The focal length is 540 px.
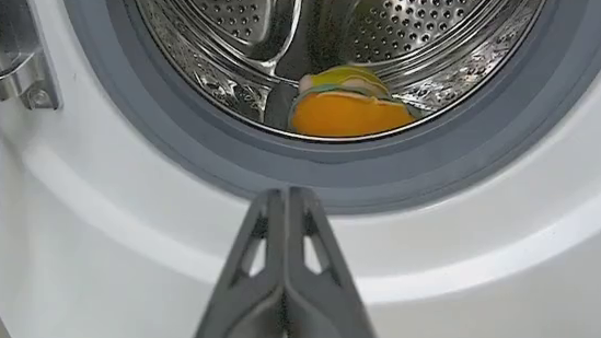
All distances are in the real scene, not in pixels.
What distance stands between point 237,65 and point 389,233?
0.41 metres

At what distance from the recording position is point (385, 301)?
43.9cm

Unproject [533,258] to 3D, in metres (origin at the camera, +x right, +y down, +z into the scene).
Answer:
(0.176, 0.068, 0.404)

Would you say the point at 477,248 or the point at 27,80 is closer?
the point at 27,80

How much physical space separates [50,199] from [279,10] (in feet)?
1.41

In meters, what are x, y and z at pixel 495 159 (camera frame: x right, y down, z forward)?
(0.135, -0.007, 0.372)

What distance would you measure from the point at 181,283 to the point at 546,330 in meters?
0.31

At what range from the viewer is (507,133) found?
36.2 centimetres

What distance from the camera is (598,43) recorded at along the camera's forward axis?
0.32 metres

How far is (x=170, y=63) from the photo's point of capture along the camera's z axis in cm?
43.8

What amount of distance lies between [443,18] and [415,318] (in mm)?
428

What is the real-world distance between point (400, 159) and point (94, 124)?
0.751ft

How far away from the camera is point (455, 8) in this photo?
704mm

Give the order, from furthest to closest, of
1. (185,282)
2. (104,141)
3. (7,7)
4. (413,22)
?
(413,22) → (185,282) → (104,141) → (7,7)

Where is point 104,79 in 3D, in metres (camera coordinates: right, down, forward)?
(-0.132, -0.060, 0.357)

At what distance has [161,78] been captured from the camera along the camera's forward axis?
40.5cm

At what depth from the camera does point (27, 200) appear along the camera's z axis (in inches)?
15.81

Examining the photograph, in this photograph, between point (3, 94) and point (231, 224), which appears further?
point (231, 224)

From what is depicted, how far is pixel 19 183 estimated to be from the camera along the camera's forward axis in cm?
39.2

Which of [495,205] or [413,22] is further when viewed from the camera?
[413,22]

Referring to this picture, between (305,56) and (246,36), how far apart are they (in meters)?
0.09

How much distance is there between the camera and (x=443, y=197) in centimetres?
39.5

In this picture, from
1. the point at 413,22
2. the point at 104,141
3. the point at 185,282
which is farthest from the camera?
the point at 413,22
